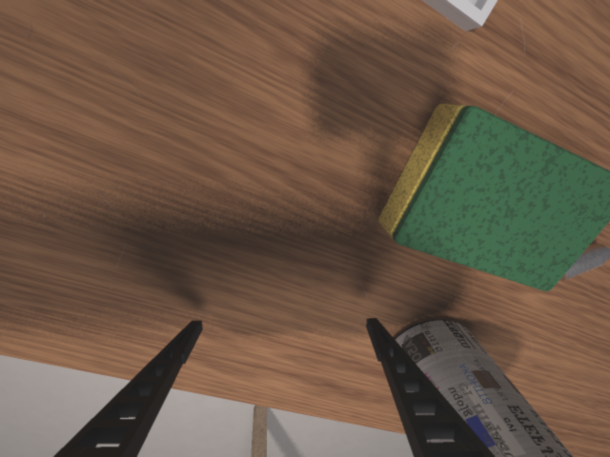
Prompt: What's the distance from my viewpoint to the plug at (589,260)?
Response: 0.178 m

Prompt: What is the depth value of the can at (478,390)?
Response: 0.152 m

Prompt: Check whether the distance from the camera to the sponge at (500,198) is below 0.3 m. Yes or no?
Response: yes

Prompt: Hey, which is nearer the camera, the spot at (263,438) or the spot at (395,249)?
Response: the spot at (395,249)

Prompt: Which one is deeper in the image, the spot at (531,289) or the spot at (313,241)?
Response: the spot at (531,289)

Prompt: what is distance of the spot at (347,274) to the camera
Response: 0.181 m

